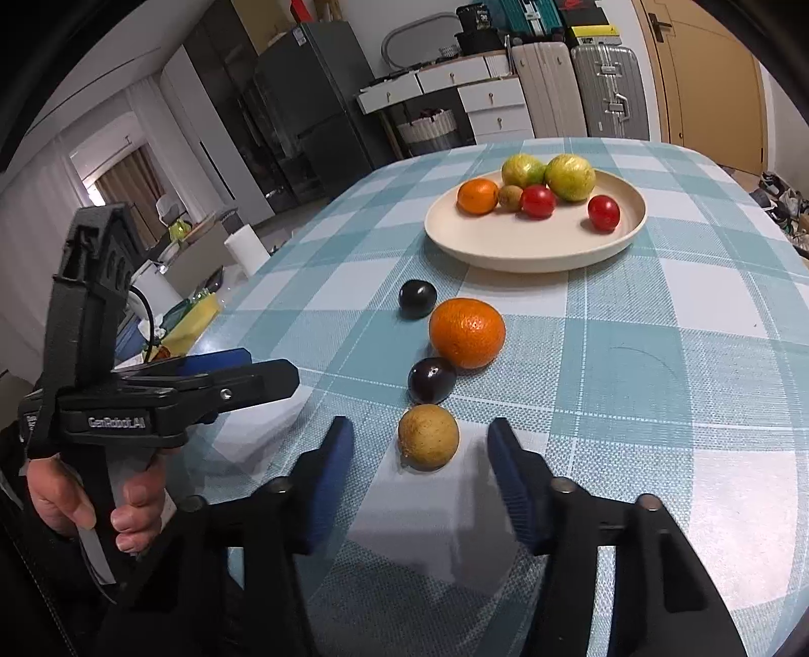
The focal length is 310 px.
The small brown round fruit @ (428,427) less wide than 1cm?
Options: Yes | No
No
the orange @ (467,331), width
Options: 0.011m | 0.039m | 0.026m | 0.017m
0.039m
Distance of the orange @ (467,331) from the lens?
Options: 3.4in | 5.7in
5.7in
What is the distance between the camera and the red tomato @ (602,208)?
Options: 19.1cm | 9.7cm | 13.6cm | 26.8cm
19.1cm
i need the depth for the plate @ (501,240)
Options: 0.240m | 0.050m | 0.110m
0.240m
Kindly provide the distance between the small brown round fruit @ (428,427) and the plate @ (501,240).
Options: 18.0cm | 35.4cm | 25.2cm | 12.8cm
18.0cm
